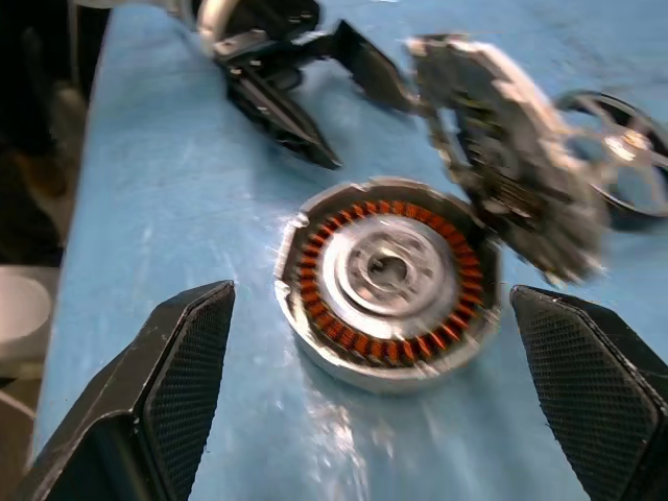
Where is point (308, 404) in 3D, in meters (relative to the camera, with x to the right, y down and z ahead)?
(-0.007, 0.060, 0.164)

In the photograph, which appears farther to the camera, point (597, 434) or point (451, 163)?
point (451, 163)

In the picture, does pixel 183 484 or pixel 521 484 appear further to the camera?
pixel 521 484

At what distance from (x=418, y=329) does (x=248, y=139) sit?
163 millimetres

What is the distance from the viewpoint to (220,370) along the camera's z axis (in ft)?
0.302

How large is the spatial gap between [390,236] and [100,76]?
26.7cm

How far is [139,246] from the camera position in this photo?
0.213 m

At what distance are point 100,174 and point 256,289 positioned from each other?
0.425 feet

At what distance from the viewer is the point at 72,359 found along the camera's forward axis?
177 mm

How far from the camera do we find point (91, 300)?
7.69 inches

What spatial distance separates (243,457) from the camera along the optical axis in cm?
15.4

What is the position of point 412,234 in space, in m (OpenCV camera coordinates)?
(0.036, -0.008, 0.173)

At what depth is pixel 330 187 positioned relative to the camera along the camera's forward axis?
228 millimetres

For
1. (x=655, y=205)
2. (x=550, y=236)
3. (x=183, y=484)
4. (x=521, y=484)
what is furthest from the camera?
(x=655, y=205)

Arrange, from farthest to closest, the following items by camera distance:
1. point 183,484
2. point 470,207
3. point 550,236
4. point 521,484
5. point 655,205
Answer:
point 655,205 > point 470,207 > point 521,484 > point 550,236 > point 183,484

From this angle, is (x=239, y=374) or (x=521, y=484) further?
(x=239, y=374)

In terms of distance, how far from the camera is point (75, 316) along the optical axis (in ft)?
0.623

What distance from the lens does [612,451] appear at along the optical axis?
0.067 m

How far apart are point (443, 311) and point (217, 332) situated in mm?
93

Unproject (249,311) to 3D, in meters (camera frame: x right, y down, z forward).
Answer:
(-0.035, 0.027, 0.189)

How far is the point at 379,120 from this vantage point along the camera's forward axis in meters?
0.259

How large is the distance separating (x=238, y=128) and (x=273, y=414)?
176mm

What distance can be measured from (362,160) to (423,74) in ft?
0.357
